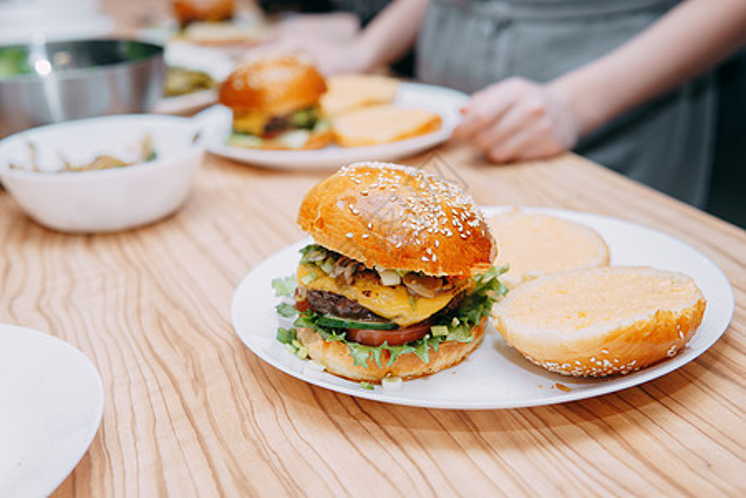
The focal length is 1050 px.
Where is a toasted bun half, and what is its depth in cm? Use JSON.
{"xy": [600, 319], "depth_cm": 57.6}
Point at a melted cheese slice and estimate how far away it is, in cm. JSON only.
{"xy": [385, 296], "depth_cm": 60.1}
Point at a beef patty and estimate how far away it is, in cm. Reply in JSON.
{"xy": [360, 311], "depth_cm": 60.9}
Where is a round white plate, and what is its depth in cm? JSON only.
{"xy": [494, 357], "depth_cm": 61.6}
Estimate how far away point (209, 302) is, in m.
0.704
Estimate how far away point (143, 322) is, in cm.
68.3
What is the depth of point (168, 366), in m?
0.632
